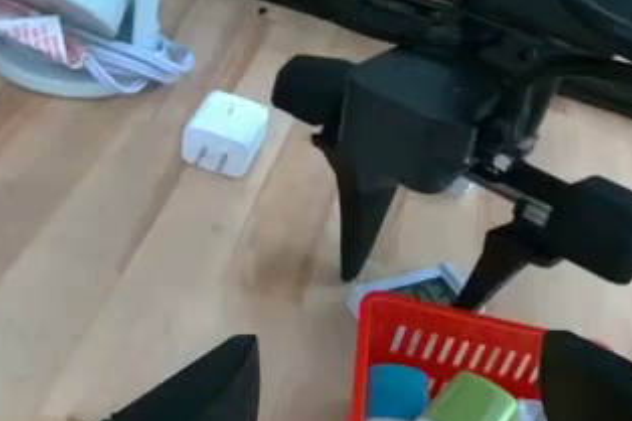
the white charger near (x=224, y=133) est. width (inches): 1.6
